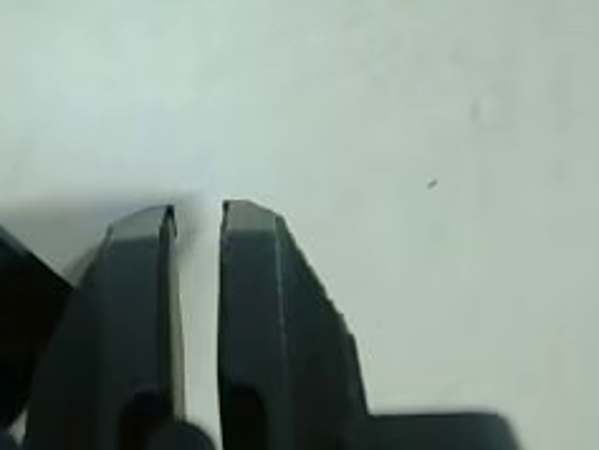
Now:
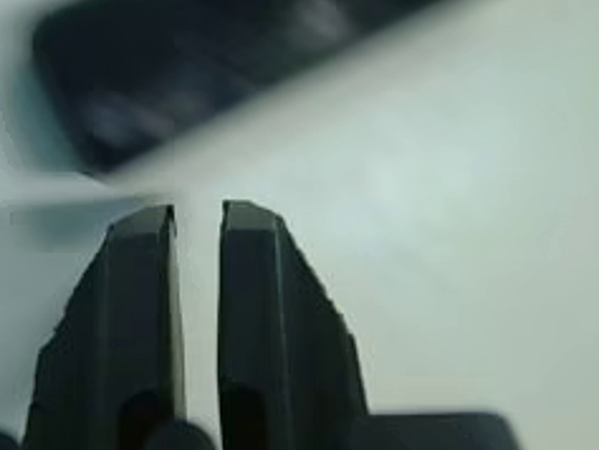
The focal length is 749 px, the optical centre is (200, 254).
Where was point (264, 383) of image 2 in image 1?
on the gripper
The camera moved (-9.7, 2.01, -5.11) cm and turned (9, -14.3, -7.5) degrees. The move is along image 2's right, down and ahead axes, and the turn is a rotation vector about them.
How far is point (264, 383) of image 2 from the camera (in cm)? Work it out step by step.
Same point in image 1: it moves with the camera, so can't triangulate
Depth by eye ≈ 7.5 cm
